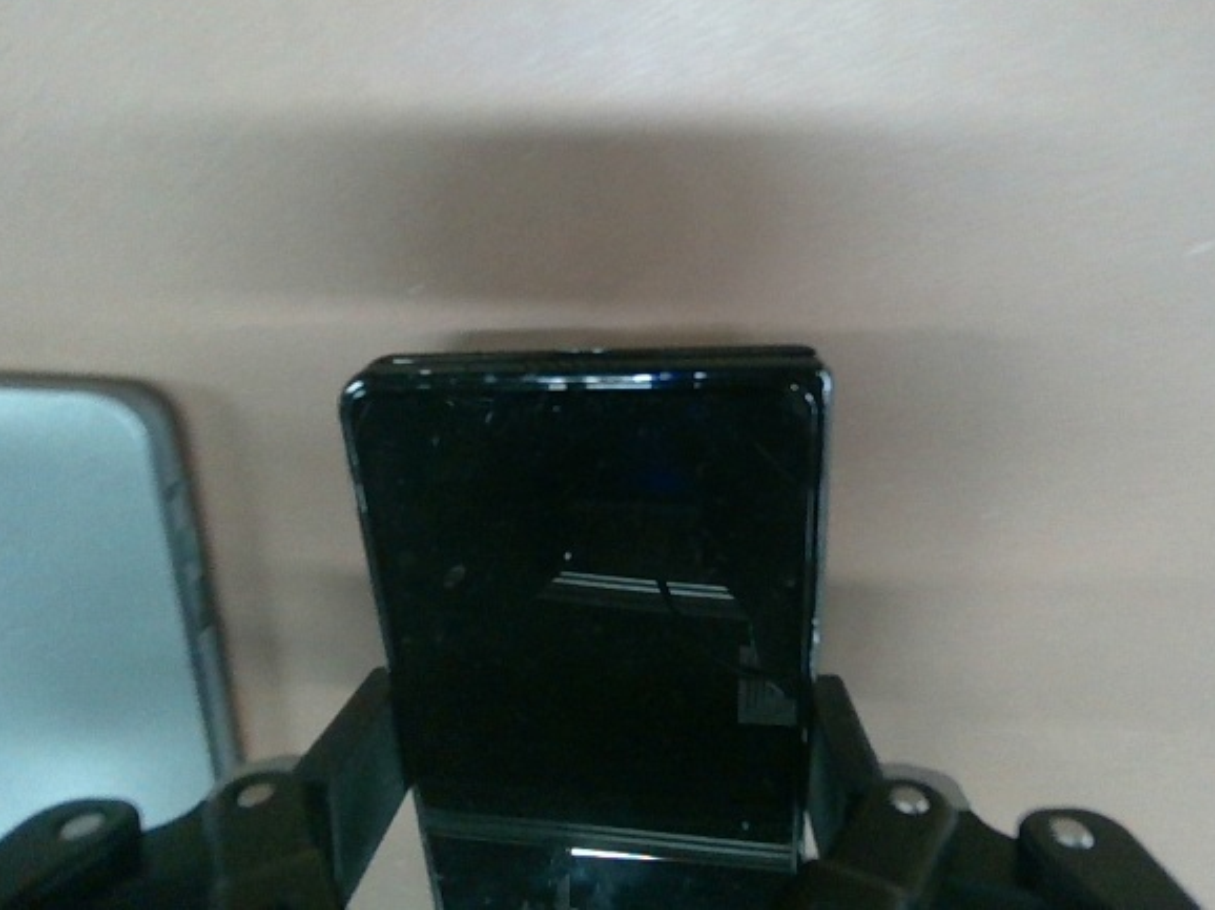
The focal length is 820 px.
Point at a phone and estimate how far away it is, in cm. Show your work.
Position in the image: (593, 522)
Endpoints: (383, 628), (814, 628)
Size in pixels = 814 - 383 = 431 px
Actual size ≈ 7.1 cm
Depth = focal length * actual size / size in pixels = 820 * 7.1 / 431 = 13.5 cm
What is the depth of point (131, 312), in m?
0.15
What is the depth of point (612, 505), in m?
0.12
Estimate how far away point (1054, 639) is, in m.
0.17
